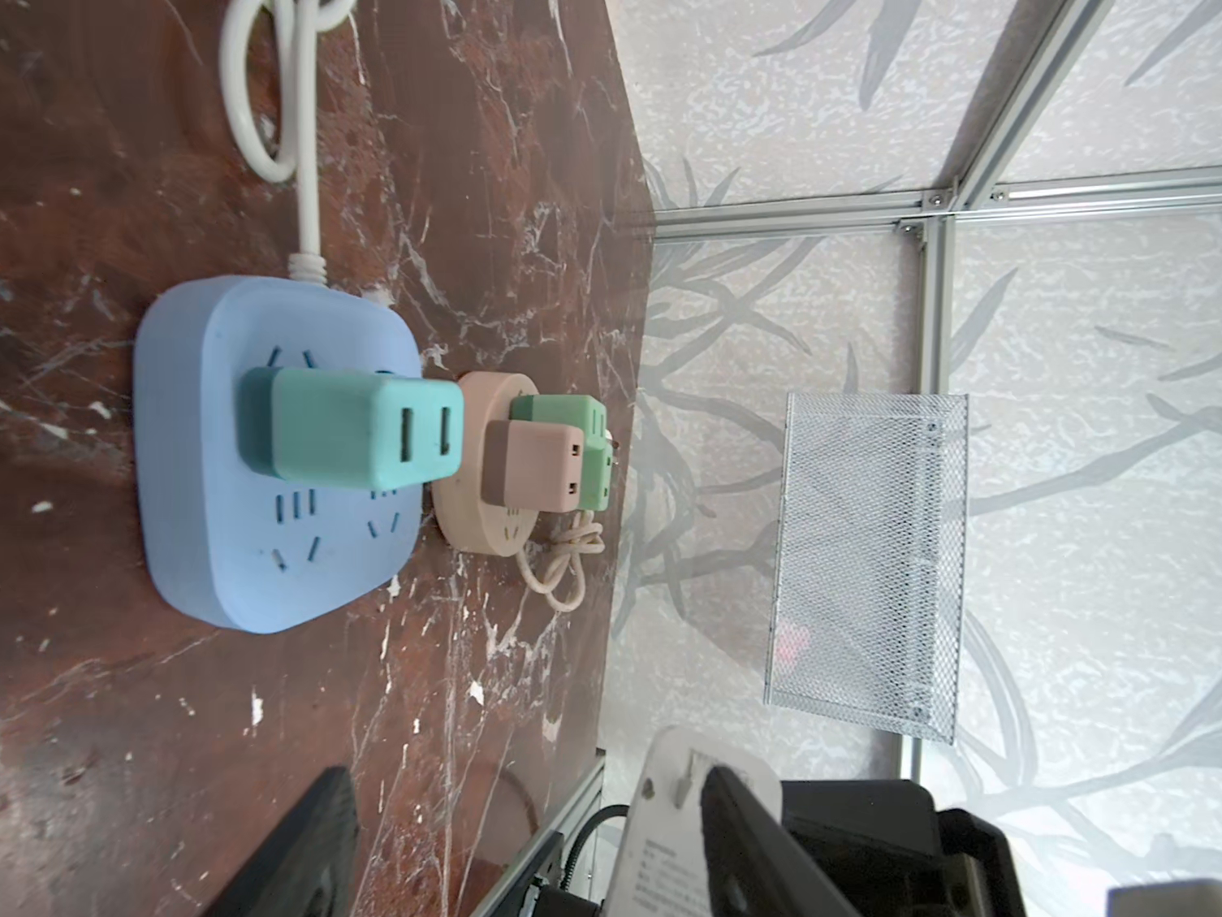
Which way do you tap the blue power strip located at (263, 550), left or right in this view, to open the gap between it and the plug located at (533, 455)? left
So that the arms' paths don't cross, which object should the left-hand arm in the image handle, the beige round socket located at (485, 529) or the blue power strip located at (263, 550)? the blue power strip
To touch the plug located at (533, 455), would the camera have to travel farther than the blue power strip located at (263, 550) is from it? yes
